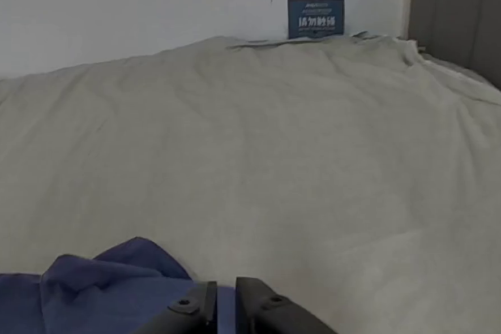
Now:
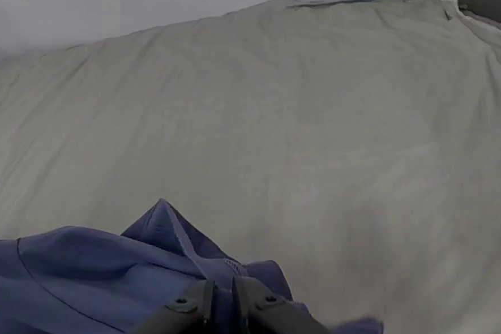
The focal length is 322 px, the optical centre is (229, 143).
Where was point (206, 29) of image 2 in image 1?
[136, 70]
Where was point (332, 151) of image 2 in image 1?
[284, 241]
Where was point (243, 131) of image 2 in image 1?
[170, 210]
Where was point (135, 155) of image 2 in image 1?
[39, 236]
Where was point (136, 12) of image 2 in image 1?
[63, 46]
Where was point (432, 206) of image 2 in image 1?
[413, 309]
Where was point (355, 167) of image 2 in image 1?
[314, 262]
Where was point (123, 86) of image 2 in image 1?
[35, 137]
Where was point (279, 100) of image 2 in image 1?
[216, 167]
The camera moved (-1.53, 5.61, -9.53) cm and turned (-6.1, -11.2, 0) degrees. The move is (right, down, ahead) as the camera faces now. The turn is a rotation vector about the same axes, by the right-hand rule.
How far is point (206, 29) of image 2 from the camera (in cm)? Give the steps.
In image 1: (136, 70)
Lens distortion: small
With the camera's turn undone = (136, 70) rotated by (6.1, 11.2, 0) degrees = (200, 36)
Parallax in y = 36 - 29 = 7 px, too small to triangulate
Estimated depth ~ 87.3 cm
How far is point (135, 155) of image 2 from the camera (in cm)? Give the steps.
In image 1: (39, 236)
Lens distortion: too large to triangulate
Estimated depth ~ 48.7 cm
